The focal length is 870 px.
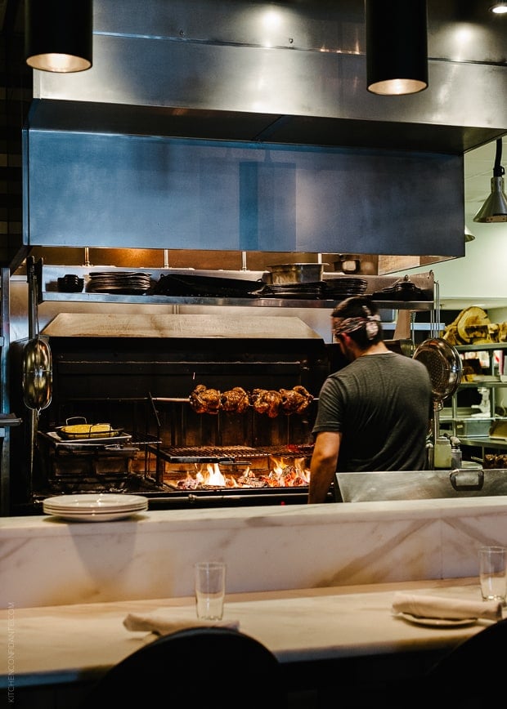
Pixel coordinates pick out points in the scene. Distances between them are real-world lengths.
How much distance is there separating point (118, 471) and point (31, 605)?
237cm

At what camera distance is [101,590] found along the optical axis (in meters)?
2.45

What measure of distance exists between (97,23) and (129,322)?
5.59ft

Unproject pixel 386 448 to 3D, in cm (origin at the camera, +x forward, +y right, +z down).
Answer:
(387, 59, 42)

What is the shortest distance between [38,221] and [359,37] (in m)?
1.74

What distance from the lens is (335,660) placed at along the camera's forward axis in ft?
6.49

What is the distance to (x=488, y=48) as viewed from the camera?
14.2ft

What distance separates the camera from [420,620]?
2172 millimetres

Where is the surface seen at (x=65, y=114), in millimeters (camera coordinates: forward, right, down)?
(3871, -842, -1072)

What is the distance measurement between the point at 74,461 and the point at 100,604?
7.50 ft

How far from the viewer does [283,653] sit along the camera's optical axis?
1.93 metres

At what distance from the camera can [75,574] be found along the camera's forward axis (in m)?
2.43

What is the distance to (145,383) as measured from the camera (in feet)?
16.2

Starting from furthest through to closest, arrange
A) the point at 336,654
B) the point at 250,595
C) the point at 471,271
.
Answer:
1. the point at 471,271
2. the point at 250,595
3. the point at 336,654

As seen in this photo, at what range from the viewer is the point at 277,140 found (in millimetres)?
4398

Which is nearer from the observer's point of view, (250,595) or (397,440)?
(250,595)

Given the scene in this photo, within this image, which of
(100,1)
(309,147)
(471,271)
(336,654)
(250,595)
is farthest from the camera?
(471,271)

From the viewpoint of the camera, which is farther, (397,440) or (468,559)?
(397,440)

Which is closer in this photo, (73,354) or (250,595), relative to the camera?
(250,595)

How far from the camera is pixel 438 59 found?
423 cm

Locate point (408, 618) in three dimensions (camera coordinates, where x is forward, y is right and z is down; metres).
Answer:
(2.20, 0.39, 0.67)

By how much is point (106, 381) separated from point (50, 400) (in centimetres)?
84

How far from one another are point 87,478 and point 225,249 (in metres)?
1.33
